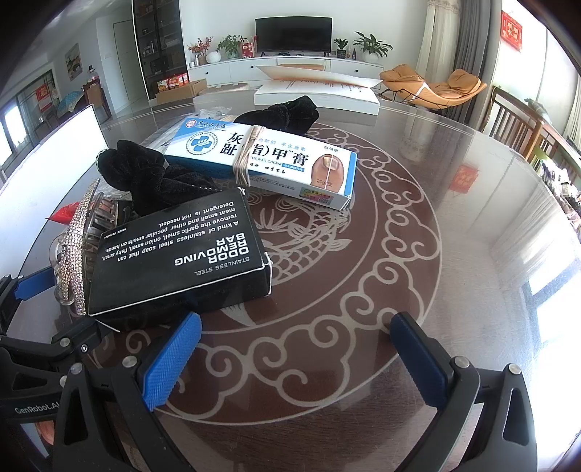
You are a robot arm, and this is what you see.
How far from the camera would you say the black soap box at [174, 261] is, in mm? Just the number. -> 96
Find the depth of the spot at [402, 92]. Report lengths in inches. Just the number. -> 52
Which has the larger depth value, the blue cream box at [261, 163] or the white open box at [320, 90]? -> white open box
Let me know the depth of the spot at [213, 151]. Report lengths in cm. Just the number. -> 14
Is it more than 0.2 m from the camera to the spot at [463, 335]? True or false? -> false
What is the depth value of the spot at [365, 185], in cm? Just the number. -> 18
